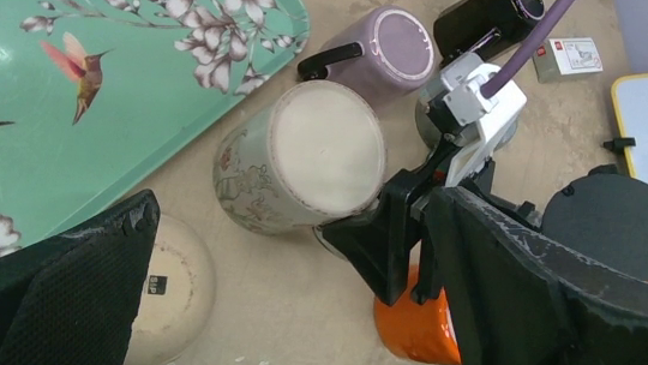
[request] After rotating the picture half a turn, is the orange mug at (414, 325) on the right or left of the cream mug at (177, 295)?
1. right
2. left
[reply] 2
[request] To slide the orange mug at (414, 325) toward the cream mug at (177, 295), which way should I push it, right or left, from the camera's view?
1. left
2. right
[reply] 1
